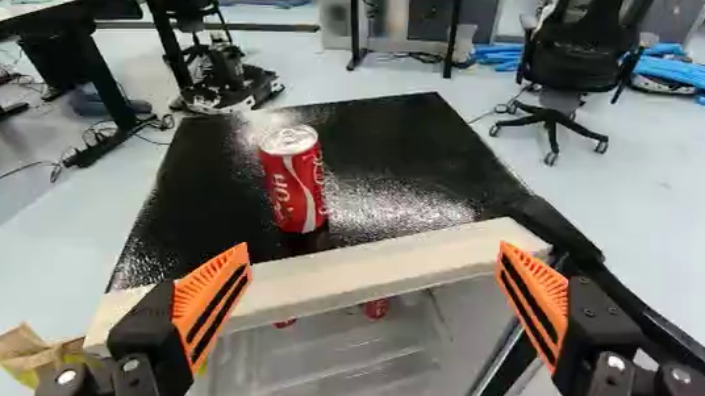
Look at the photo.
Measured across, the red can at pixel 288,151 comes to 5.4 cm.
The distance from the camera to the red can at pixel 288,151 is 27.7 cm.
